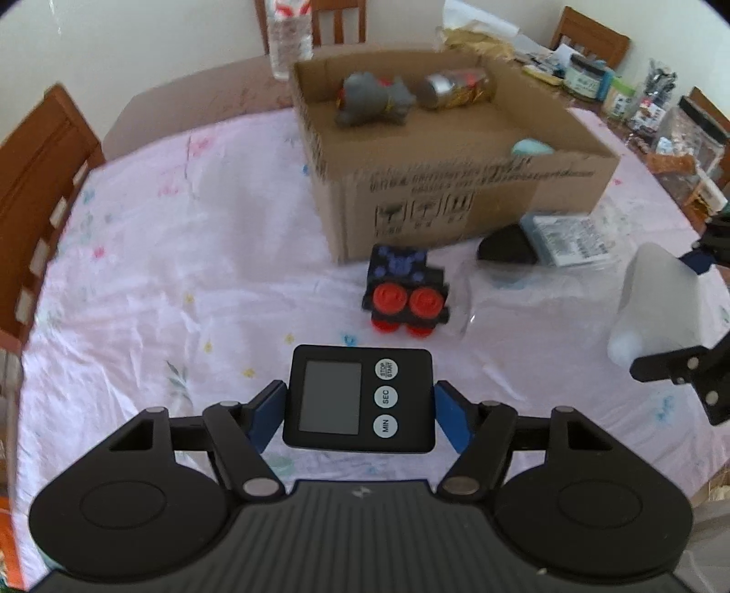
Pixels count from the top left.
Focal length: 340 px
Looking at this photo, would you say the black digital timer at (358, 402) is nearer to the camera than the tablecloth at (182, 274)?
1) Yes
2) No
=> 1)
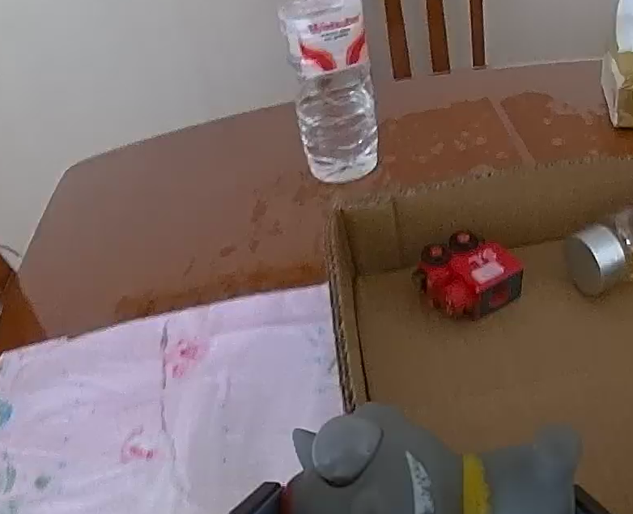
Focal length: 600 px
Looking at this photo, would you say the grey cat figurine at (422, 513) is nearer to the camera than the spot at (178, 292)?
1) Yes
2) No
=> 1)
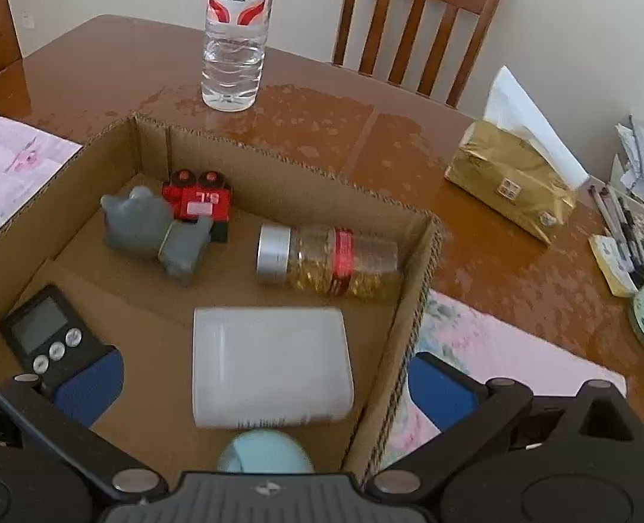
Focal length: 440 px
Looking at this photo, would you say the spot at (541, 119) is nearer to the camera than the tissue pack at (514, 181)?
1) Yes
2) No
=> 1)
